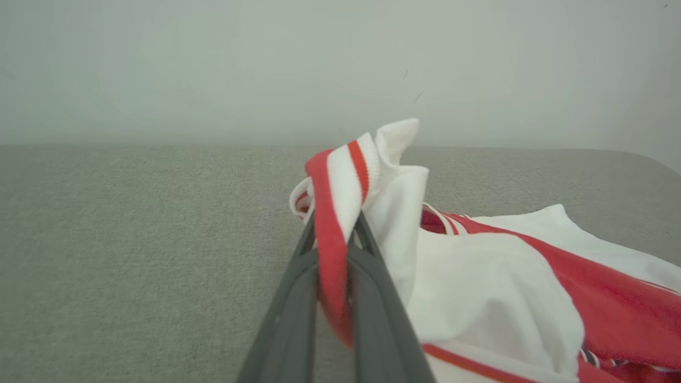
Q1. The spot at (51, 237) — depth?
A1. 18.9 cm.

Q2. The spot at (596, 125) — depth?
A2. 57.6 cm.

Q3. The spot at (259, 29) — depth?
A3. 35.4 cm.

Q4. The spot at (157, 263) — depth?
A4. 18.2 cm.

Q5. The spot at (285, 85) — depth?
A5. 40.9 cm.

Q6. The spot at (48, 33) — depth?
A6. 31.1 cm.

